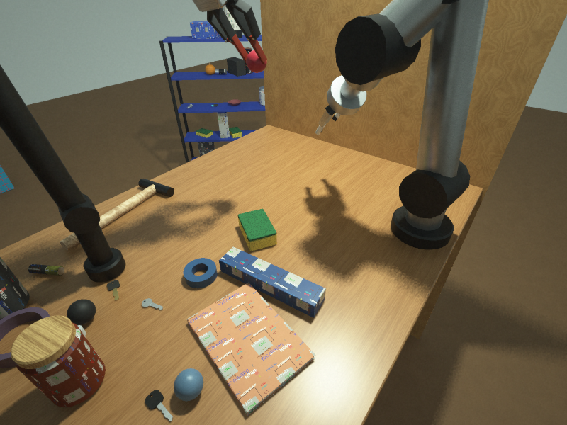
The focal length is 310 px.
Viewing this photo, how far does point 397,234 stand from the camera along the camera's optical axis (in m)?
0.711

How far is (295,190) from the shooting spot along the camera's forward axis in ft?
2.900

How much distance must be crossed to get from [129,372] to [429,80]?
2.269 ft

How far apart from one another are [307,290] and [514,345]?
1.267 m

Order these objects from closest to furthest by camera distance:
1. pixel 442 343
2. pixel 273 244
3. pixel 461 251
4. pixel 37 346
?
pixel 37 346 → pixel 273 244 → pixel 442 343 → pixel 461 251

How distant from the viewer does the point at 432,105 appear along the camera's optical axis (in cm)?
55.8

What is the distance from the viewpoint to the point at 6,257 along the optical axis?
68.4 centimetres

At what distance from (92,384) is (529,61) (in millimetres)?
1036

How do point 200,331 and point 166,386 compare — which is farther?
point 200,331

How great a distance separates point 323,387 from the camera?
46.0 centimetres

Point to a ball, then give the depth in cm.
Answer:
[81, 312], 52.7 cm

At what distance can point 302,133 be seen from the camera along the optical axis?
119.4 cm

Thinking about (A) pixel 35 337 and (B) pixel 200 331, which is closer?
(A) pixel 35 337

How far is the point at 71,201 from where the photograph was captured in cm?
52.4

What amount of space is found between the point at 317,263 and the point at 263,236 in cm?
13.0

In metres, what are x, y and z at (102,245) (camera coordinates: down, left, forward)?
(0.063, 0.347, 0.598)

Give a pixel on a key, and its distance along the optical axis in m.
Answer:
(157, 403), 0.442 m

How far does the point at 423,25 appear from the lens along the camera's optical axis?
0.489 metres

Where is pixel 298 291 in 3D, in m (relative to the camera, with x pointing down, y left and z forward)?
(0.141, -0.026, 0.559)
